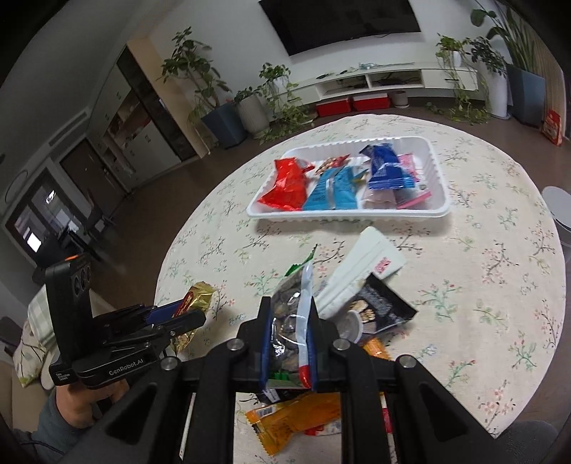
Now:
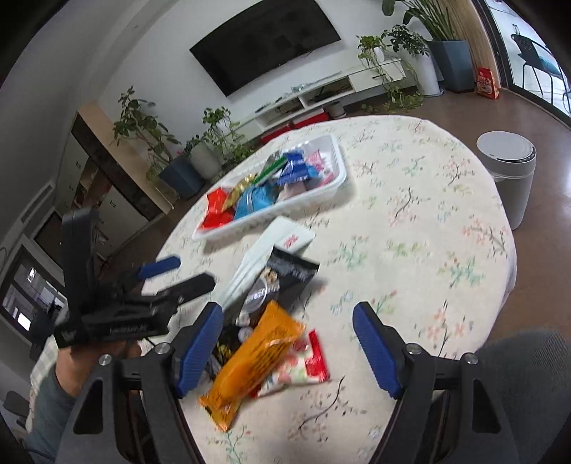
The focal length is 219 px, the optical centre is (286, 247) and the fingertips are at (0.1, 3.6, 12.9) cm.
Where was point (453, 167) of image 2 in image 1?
[540, 235]
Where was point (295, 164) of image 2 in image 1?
[389, 165]
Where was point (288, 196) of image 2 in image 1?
[376, 200]
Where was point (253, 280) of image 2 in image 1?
[341, 308]
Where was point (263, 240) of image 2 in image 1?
[355, 256]
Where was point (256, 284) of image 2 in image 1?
[348, 318]
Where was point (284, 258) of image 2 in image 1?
[380, 292]
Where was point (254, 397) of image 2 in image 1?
[311, 435]
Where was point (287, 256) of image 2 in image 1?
[384, 290]
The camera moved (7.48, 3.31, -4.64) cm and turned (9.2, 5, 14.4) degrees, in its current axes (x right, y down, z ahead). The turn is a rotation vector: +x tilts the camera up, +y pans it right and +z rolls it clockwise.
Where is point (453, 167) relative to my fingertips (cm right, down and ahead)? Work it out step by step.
Match in image 1: (540, 235)
Lens distortion: too large to triangulate
Depth ~ 19.8 cm
Right of the camera ~ 20.6 cm
Down from the camera ~ -10.0 cm
Offset = (right, down, depth) - fingertips = (20.6, -10.0, 19.8) - (0.1, 3.6, 12.9) = (20.5, -13.6, 6.9) cm
Between the fingers? no
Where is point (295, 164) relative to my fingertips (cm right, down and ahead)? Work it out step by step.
Match in image 1: (389, 165)
Lens distortion: too large to triangulate
Depth ~ 30.1 cm
Right of the camera ~ 1.3 cm
Down from the camera ~ -12.2 cm
Offset = (right, down, depth) - fingertips = (1.3, -12.2, 30.1) - (0.1, 3.6, 12.9) = (1.2, -15.8, 17.2) cm
Between the fingers? no
